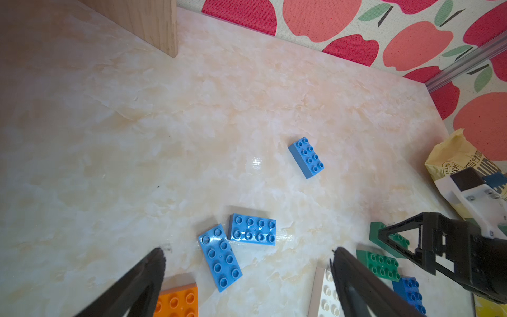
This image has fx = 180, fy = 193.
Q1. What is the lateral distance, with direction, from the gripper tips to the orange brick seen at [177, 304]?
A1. 7.8 centimeters to the left

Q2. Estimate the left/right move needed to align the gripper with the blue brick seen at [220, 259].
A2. 3.6 centimeters to the left

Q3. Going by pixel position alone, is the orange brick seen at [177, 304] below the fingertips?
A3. yes

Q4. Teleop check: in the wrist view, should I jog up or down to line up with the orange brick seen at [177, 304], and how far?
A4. 12.9 centimeters down

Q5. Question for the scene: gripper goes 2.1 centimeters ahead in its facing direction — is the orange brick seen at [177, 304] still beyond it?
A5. yes

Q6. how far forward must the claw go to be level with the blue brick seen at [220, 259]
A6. approx. 7.7 centimeters

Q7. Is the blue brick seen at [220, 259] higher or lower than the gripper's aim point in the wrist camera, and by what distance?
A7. 11.5 centimeters down

